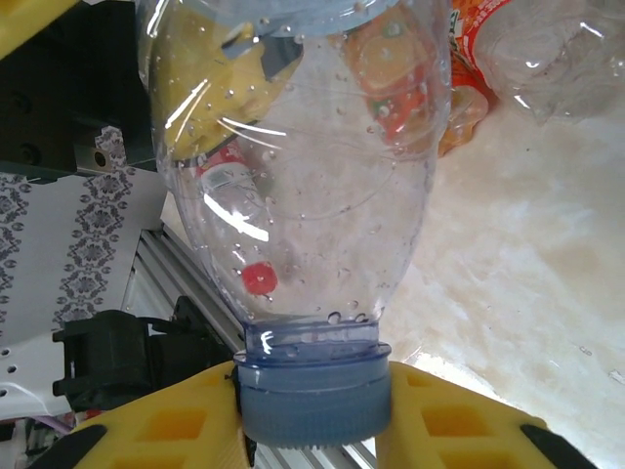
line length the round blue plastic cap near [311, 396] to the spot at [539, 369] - 18.2cm
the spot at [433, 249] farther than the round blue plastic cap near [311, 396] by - 18.5cm
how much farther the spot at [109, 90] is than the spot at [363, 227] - 6.3cm
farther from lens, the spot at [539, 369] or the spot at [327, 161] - The spot at [539, 369]
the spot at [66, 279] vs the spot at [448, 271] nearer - The spot at [448, 271]
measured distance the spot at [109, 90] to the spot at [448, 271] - 20.9cm
